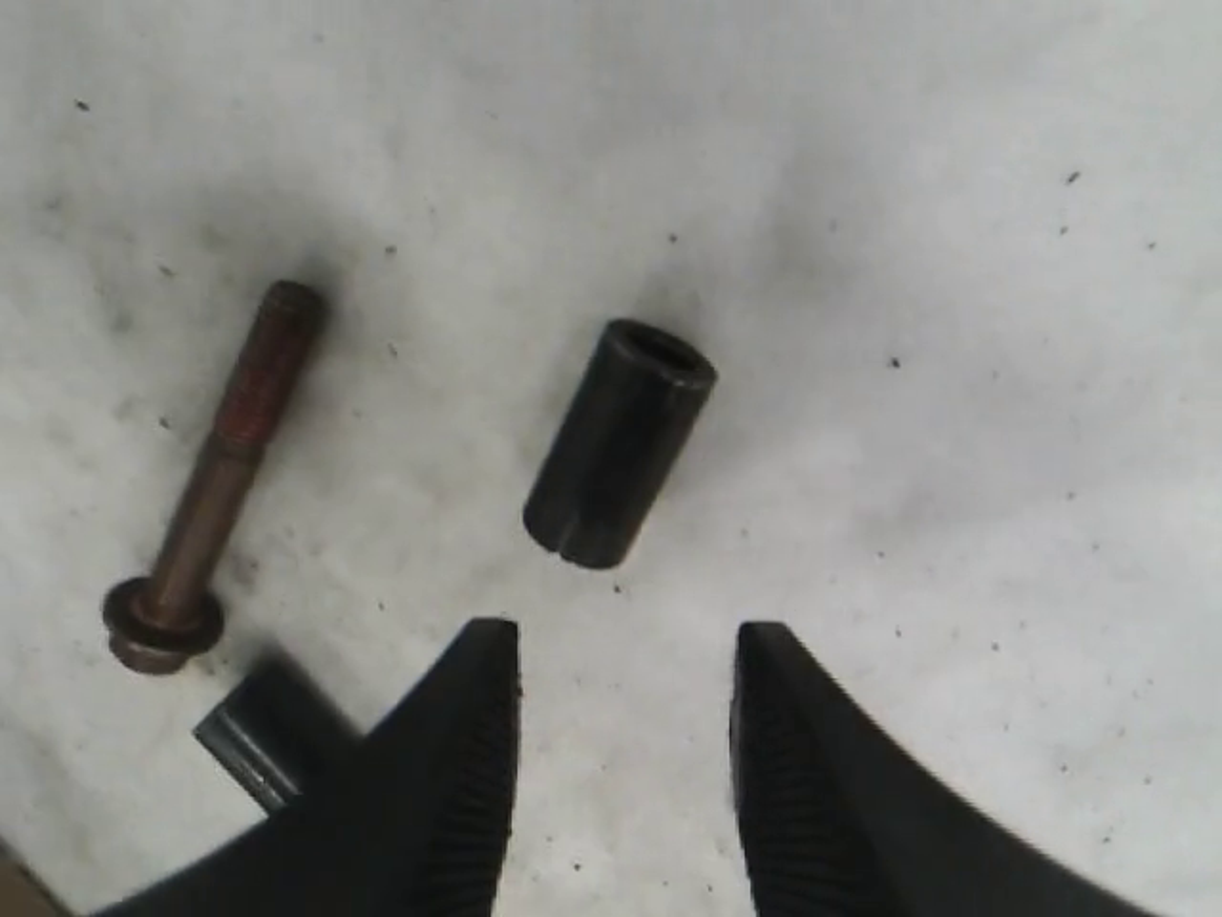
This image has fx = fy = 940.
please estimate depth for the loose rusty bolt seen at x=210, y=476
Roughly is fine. 16 centimetres.
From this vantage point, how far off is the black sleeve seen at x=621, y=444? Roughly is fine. 13 centimetres.
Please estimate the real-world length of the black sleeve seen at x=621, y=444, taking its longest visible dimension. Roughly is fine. 4 centimetres.
